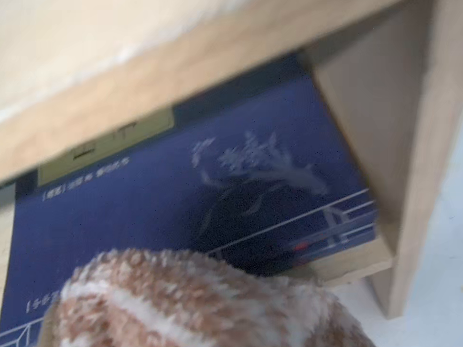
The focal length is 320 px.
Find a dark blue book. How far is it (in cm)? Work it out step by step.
Position in the image: (242, 187)
Endpoints: (9, 260), (345, 143)
Apparent span = sqrt((345 - 9)^2 + (260 - 143)^2) = 356 px
True span: about 18.7 cm
Distance from the camera = focal length * true span / apparent span = 320 * 18.7 / 356 = 16.8 cm
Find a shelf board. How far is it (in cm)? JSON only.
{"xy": [80, 15], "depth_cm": 6.4}
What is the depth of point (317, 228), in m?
0.13
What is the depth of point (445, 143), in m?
0.09
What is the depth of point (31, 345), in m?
0.15
